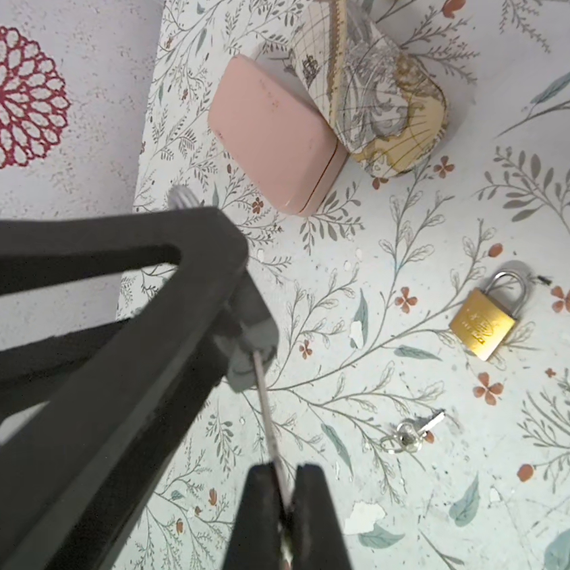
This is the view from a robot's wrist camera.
Would you mind estimating how wide the patterned pouch at (380, 99) is?

5.9 centimeters

What's the depth to the patterned pouch at (380, 99)?

26.1 centimeters

